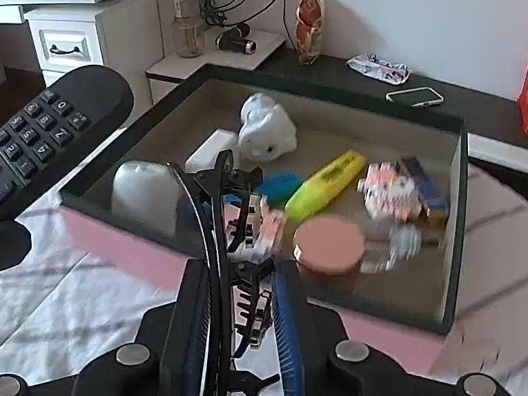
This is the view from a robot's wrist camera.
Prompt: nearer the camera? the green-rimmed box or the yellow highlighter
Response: the green-rimmed box

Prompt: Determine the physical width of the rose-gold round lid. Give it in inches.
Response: about 1.7 inches

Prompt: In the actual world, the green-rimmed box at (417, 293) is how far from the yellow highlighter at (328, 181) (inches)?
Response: about 4.8 inches

